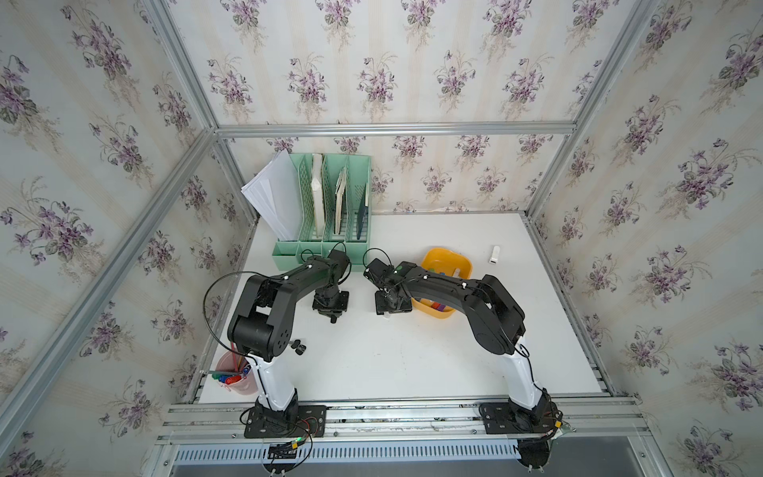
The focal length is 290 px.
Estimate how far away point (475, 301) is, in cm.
53.3
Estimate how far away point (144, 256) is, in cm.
70.6
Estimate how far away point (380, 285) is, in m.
0.79
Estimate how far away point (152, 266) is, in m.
0.73
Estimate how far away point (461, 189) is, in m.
1.20
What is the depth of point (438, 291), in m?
0.60
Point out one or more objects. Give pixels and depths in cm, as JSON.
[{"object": "white usb drive", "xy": [378, 322], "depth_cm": 92.4}, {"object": "white usb drive", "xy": [329, 349], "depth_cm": 89.8}, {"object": "black binder clips", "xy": [300, 350], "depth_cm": 85.7}, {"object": "aluminium front rail", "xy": [369, 423], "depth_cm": 75.2}, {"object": "white paper stack", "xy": [276, 192], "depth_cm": 96.5}]
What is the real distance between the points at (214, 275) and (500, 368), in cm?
92.0
